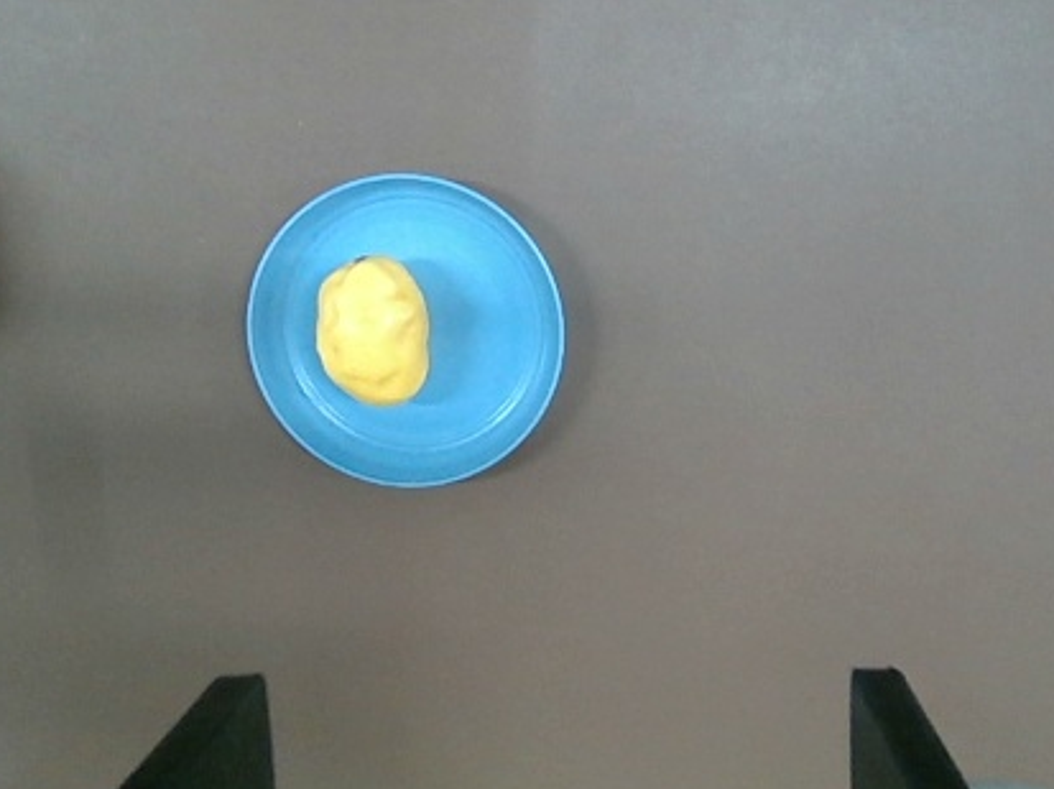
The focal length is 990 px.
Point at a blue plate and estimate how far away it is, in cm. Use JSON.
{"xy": [475, 261], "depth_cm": 62.1}
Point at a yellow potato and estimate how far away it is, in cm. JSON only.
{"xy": [373, 310], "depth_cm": 57.8}
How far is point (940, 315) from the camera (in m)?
0.635
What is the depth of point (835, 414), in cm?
64.6
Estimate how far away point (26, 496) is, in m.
0.656
